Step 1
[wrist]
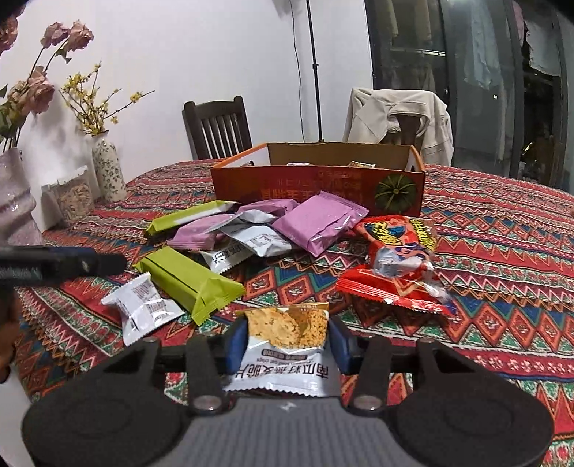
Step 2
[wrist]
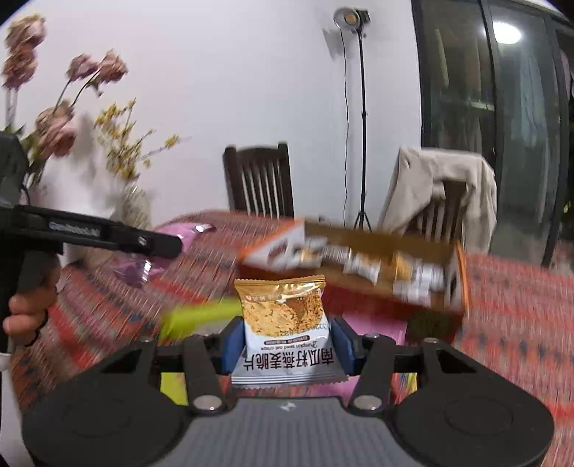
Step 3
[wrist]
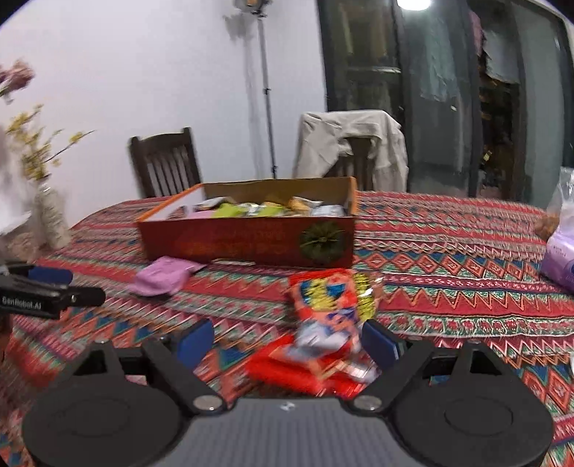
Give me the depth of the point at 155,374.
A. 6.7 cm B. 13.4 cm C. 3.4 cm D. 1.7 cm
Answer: A. 6.7 cm
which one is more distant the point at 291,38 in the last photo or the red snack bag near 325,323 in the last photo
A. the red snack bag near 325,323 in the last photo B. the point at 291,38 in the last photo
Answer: B. the point at 291,38 in the last photo
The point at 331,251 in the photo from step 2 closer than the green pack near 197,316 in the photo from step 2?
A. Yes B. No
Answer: B. No
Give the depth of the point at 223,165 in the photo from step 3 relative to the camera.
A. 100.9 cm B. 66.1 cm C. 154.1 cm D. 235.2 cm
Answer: C. 154.1 cm
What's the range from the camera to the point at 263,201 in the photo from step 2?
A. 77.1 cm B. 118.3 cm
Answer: B. 118.3 cm
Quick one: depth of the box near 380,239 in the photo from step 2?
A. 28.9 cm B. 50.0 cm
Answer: B. 50.0 cm
